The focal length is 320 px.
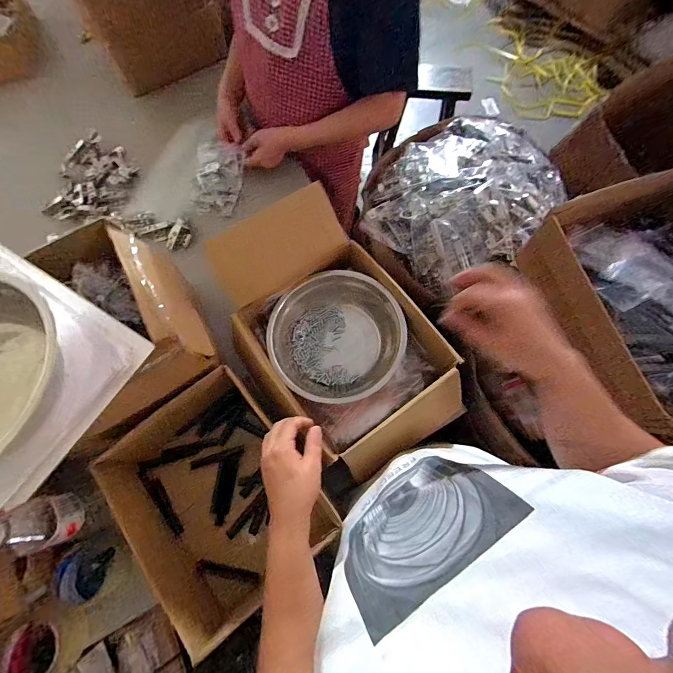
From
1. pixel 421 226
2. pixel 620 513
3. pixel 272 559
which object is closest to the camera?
pixel 620 513

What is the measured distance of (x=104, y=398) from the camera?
0.394 metres

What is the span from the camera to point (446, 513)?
295 mm

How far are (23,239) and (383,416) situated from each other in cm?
107.1

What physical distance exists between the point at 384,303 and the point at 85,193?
75.1cm

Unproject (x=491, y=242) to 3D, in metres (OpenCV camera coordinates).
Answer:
(0.305, -0.186, 0.636)

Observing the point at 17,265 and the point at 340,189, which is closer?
the point at 17,265

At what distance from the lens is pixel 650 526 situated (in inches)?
8.45

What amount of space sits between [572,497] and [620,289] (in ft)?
1.144

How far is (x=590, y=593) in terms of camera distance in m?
0.202

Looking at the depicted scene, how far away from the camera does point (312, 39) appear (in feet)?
2.042

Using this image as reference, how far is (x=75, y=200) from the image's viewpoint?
30.05 inches

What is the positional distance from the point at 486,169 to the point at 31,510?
3.071ft

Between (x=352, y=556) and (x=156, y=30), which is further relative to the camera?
(x=156, y=30)

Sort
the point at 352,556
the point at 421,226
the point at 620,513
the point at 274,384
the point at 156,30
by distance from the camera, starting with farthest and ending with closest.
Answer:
1. the point at 156,30
2. the point at 421,226
3. the point at 274,384
4. the point at 352,556
5. the point at 620,513

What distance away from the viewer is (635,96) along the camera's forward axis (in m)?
0.629

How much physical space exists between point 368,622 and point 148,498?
0.460 m

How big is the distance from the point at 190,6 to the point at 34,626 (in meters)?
1.371

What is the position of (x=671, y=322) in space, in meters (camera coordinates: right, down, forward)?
(0.462, -0.020, 0.444)

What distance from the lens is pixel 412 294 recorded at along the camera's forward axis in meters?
0.727

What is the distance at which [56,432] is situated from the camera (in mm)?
374

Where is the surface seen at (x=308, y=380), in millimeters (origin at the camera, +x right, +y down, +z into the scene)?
(-54, 85, 627)
